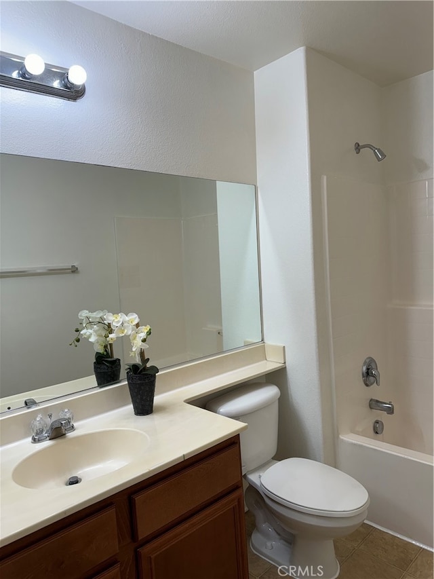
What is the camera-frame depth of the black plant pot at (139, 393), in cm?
160.3
